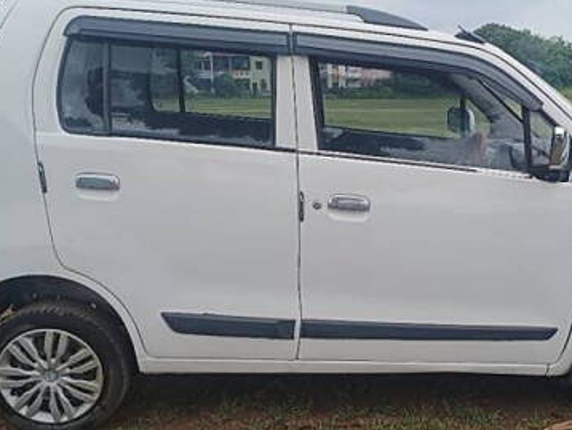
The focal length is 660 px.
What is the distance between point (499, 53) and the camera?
123 inches

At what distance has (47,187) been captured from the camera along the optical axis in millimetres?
3078

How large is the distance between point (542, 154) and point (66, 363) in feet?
8.10

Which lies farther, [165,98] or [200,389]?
[200,389]

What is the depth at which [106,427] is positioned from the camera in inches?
131

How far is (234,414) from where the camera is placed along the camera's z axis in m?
3.42

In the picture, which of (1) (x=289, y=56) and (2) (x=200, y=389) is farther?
(2) (x=200, y=389)

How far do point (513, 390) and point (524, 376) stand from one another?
0.12 metres

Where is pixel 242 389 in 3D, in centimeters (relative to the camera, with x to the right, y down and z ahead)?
(-24, 97, 370)

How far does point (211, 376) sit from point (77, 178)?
1.50 metres

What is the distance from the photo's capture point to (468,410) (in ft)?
11.0

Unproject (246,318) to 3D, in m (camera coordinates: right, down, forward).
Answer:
(-0.18, 0.49, 3.15)

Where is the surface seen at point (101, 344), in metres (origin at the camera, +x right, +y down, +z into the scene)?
(-0.86, 0.61, 3.20)

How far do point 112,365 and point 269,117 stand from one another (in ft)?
4.56

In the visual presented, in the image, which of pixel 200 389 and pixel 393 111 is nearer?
pixel 393 111

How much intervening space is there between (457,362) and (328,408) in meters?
0.74

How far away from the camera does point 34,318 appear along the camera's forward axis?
3204 millimetres

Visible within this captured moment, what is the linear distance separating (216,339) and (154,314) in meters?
0.32

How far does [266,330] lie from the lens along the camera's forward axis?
315 cm

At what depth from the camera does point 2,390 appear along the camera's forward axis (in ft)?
10.7

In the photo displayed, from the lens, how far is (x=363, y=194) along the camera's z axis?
302cm
